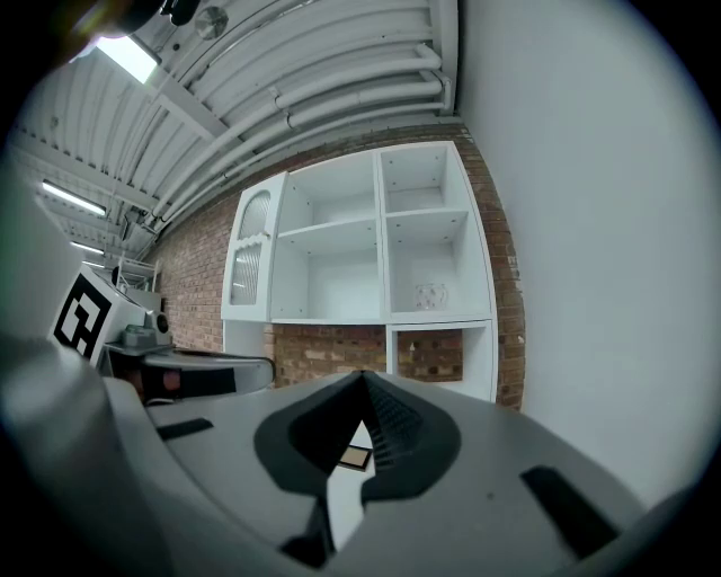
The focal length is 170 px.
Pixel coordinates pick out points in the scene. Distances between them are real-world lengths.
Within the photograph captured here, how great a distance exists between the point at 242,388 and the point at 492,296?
1.742 feet

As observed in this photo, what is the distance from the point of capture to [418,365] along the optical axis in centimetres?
69.8

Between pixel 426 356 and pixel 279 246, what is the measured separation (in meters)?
0.771

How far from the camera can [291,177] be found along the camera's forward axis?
0.677m

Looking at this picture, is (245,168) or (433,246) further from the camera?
(245,168)

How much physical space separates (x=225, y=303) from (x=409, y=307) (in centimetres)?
79.2

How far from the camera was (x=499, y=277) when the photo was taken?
2.153 ft

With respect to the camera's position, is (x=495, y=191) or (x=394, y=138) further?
(x=394, y=138)

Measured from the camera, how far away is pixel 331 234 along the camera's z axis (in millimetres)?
619

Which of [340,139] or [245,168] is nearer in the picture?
[340,139]

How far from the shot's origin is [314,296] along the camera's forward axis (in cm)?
80.1

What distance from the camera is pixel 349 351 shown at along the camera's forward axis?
79.1cm

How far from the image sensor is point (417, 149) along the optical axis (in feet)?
1.753

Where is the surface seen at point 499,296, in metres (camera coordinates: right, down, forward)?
(0.617, 0.043, 0.644)

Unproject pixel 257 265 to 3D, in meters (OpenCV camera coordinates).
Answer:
(-0.410, -0.086, 0.603)

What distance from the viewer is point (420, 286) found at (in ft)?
2.202

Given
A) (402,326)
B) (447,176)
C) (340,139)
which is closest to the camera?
(402,326)

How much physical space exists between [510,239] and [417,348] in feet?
2.305

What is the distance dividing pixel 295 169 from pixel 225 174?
2.688 feet

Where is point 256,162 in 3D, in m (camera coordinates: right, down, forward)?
(-0.988, -1.163, 1.229)

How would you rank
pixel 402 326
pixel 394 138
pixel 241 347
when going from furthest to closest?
1. pixel 394 138
2. pixel 241 347
3. pixel 402 326

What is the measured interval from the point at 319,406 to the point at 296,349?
922 millimetres

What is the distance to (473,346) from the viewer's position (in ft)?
1.575
